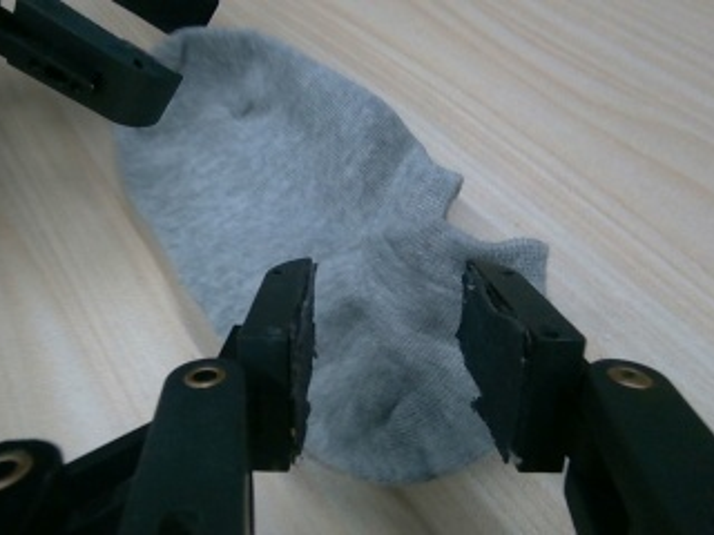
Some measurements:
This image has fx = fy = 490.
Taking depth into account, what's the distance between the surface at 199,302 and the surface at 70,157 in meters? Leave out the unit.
0.091
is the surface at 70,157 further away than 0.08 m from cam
yep
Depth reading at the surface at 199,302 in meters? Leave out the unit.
0.138
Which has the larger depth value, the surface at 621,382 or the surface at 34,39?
surface at 34,39
